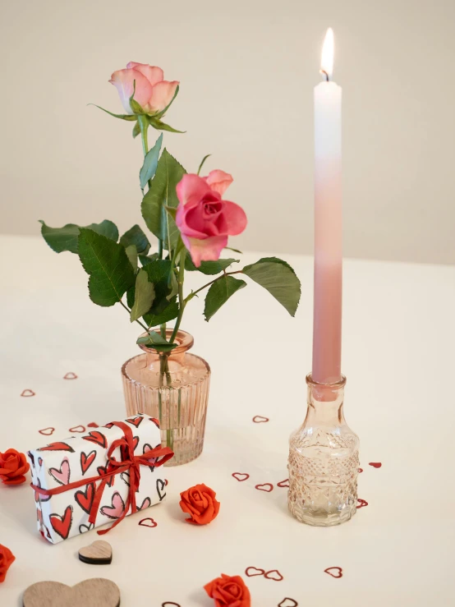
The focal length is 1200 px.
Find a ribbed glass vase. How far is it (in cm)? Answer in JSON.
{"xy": [171, 395], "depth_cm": 98.7}
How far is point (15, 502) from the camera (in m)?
0.935
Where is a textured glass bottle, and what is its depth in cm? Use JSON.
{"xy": [324, 459], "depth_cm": 89.9}
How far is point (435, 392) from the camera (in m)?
1.145
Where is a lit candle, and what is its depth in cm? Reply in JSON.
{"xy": [328, 223], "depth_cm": 85.1}
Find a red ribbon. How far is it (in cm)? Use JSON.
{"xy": [116, 469], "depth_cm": 90.4}
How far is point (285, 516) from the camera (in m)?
0.923
